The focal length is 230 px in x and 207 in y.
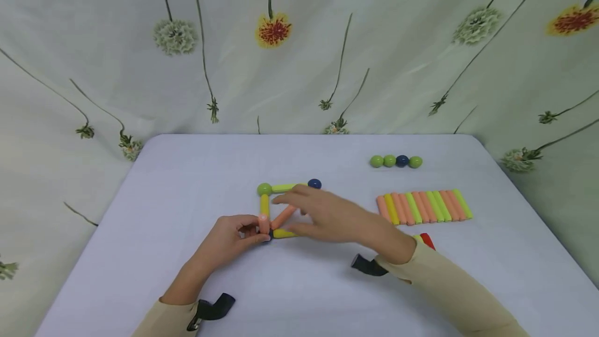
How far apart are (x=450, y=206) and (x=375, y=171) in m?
0.20

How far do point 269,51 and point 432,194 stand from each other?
522 millimetres

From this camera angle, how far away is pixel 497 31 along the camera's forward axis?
0.46 metres

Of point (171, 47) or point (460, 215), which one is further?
point (460, 215)

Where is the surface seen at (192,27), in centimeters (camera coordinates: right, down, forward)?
(-22.3, -29.6, 42.8)

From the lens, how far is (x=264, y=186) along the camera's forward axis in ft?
1.74

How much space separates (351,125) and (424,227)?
14.48 inches

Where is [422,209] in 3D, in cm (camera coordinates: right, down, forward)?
(26.0, 10.6, 52.9)

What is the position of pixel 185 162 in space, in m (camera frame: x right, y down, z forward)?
(-0.333, -0.020, 0.598)

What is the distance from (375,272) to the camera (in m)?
0.35

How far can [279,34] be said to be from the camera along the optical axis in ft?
1.44

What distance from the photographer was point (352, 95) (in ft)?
1.89

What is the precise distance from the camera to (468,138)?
720mm

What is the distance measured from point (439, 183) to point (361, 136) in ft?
0.84

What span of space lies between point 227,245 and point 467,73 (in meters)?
0.67

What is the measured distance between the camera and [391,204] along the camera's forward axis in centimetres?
53.5

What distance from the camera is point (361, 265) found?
0.36 meters

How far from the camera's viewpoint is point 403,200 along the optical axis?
0.54 meters

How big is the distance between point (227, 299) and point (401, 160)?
52.6 centimetres
